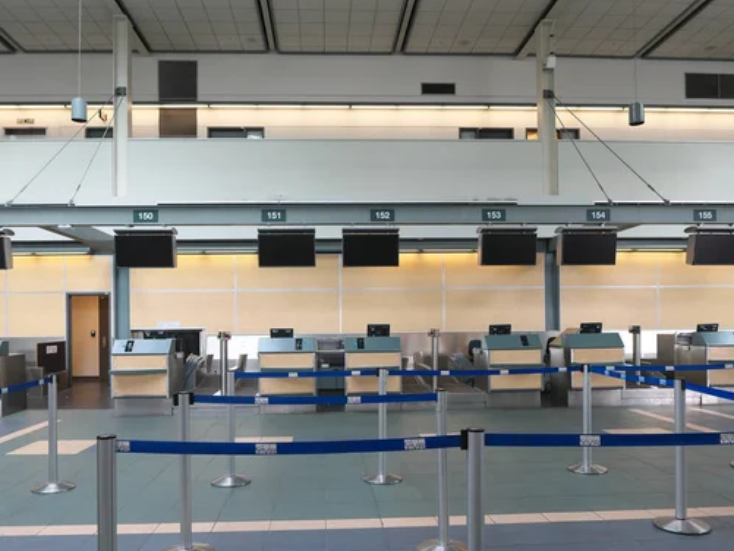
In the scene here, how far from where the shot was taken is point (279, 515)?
5.17 metres

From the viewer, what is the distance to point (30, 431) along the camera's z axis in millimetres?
8914

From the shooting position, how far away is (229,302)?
14.3 meters

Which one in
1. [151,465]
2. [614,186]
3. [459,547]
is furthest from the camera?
[614,186]

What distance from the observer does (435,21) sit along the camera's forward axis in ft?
38.2

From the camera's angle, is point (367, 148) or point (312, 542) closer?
point (312, 542)

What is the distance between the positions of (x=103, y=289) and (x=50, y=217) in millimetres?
6196

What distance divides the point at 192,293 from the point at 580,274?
9.34 metres

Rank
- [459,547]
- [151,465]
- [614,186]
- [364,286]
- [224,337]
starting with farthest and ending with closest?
[364,286]
[614,186]
[224,337]
[151,465]
[459,547]

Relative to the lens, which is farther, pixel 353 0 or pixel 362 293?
pixel 362 293

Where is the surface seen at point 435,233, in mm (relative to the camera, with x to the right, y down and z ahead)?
(1467, -890, 13013)

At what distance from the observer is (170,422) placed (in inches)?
371

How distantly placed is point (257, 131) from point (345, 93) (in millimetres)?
2153

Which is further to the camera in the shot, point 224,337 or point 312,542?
point 224,337

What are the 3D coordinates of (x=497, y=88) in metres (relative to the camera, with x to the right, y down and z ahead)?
(2.83, -4.05, 13.27)

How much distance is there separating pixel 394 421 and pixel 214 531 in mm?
4902

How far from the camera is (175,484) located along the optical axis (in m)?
6.10

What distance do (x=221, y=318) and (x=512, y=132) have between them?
7913mm

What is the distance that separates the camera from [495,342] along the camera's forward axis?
10.7m

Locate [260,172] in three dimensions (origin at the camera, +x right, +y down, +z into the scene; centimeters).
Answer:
(-208, -200, 1180)

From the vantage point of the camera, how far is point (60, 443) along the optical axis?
8.07m

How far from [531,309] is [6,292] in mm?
12465

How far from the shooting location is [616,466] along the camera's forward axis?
664 centimetres
